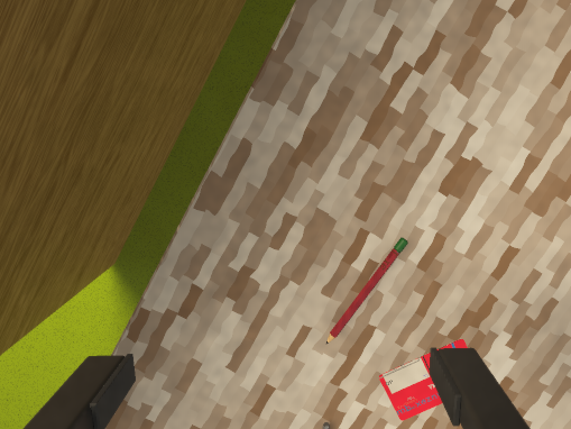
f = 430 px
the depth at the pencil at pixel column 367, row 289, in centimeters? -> approximately 36.7 centimetres
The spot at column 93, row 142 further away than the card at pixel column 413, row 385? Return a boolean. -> true
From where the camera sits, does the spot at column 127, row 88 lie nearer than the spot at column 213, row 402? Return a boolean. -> false
